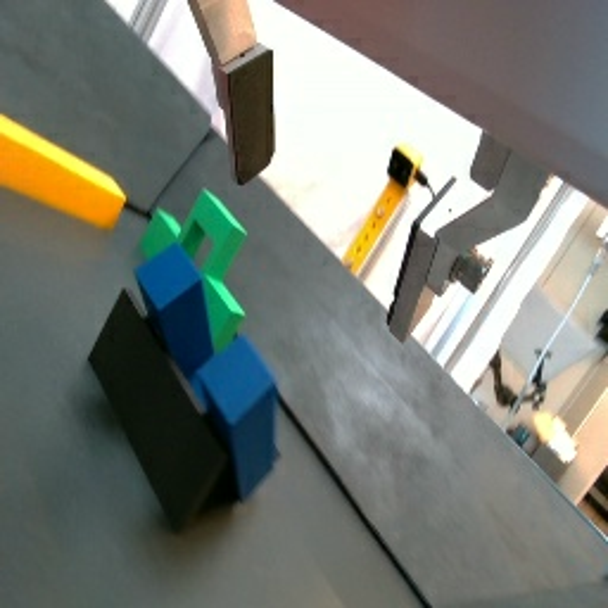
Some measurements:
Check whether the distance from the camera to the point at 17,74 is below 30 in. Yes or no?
Yes
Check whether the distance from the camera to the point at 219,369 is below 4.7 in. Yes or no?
No
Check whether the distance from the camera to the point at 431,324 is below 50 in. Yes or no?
Yes
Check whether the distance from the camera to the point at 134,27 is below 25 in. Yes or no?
No
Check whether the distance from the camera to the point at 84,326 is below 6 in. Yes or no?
No
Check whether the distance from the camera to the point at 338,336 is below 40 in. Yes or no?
Yes
